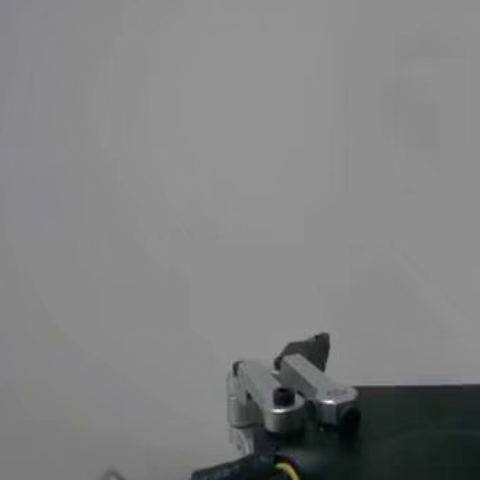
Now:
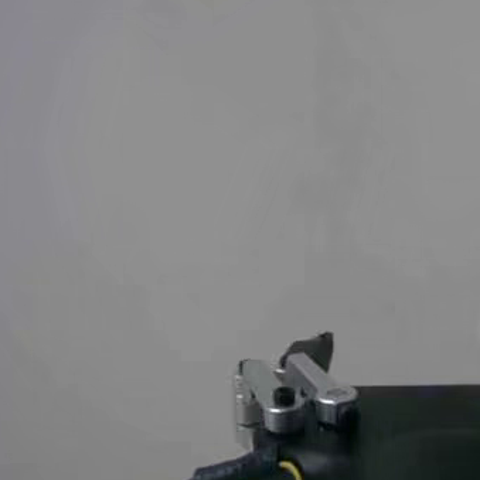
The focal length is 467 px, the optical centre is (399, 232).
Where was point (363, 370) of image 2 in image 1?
[407, 91]
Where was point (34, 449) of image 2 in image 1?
[126, 84]
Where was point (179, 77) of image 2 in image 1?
out of view
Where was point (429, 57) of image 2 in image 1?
out of view
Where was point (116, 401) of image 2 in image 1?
[198, 62]
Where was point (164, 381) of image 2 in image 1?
[240, 55]
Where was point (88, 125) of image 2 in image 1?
out of view
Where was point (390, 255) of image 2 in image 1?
out of view
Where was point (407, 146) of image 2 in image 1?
out of view
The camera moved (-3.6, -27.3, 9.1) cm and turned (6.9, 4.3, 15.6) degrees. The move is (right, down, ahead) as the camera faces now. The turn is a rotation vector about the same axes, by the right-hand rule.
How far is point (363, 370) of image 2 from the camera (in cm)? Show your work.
Same point in image 1: (407, 91)
Lens distortion: small
With the camera's turn undone = (407, 91) rotated by (-6.9, -4.3, -15.6) degrees = (343, 157)
Shift in y = 157 - 370 = -213 px
Pixels from centre = 157 - 232 = -75 px
Depth = (focal length × move down - pixels from centre × move ahead) / shift = (467 × (-27.3) - (-75) × 9.1) / (-213) = (-12749.1 - (-682.5)) / (-213) = -12066.6 / (-213) = 56.7 cm
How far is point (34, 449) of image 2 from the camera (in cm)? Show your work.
Same point in image 1: (126, 84)
Lens distortion: too large to triangulate
Depth by eye ≈ 55.0 cm
